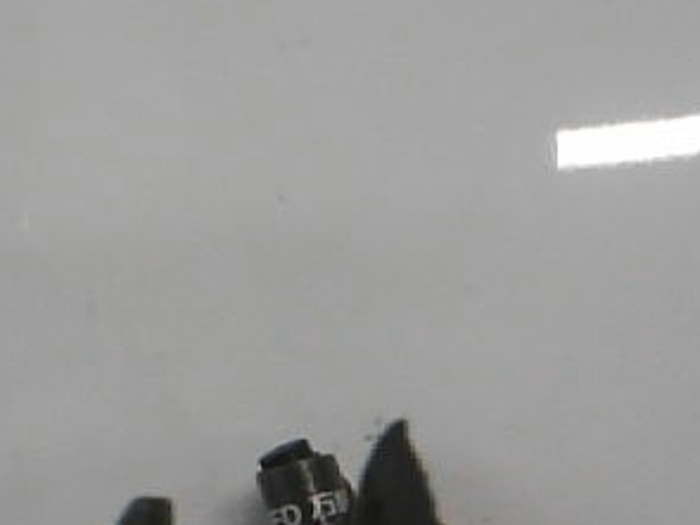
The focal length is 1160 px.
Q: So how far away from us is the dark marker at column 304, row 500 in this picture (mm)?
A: 254 millimetres
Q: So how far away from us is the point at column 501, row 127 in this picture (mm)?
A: 279 millimetres
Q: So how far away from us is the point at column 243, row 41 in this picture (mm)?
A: 284 millimetres
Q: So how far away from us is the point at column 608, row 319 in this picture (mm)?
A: 278 millimetres
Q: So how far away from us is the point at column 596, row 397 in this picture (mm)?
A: 279 millimetres
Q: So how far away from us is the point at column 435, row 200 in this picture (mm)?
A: 280 millimetres
